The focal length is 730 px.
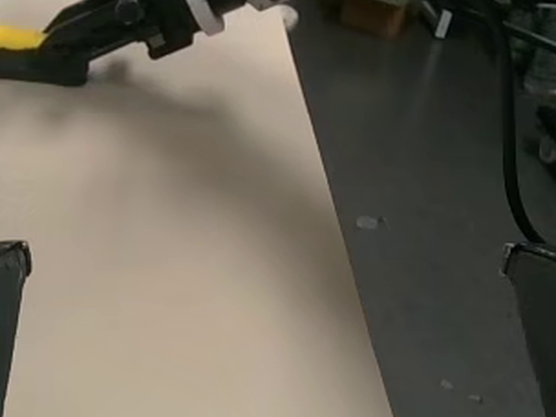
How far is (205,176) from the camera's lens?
1.256 ft

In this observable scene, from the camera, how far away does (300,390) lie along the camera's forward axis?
27.5 centimetres

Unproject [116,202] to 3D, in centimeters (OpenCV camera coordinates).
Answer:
(-8.0, -0.3, 35.0)

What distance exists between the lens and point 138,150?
0.391 m

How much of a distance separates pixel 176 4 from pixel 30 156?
0.394 feet

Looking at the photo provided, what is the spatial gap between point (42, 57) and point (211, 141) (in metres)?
0.118

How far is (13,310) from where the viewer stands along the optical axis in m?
0.095

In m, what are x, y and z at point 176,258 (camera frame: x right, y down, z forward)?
(-0.046, 0.023, 0.324)

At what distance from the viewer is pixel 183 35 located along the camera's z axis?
1.393ft

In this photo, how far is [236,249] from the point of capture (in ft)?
1.110

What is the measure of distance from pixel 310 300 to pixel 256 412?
0.226ft

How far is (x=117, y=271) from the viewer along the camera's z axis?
309 mm

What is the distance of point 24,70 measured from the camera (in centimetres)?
42.9

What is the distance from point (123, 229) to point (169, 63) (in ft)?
0.626

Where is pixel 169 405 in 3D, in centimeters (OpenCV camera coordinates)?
(-3.9, 7.1, 25.6)

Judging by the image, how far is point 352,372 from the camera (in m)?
0.287
